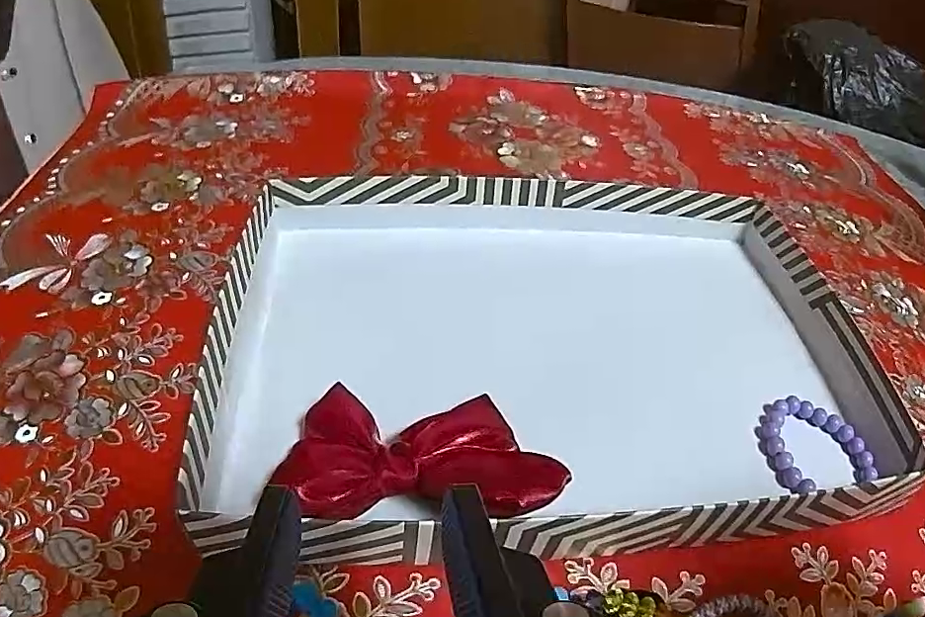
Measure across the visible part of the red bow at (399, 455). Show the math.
Actual span: about 10.7 cm
Edges: (292, 447), (568, 470)
Span in the image = sqrt((568 - 292)^2 + (470 - 447)^2) = 277 px
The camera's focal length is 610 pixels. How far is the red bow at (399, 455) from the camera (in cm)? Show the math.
Depth = focal length * actual span / span in the image = 610 * 10.7 / 277 = 23.6 cm
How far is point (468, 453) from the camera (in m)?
0.225
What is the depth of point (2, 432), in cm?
26.5
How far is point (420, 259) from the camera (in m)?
0.350
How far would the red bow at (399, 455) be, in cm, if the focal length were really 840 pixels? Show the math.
Depth = focal length * actual span / span in the image = 840 * 10.7 / 277 = 32.4 cm
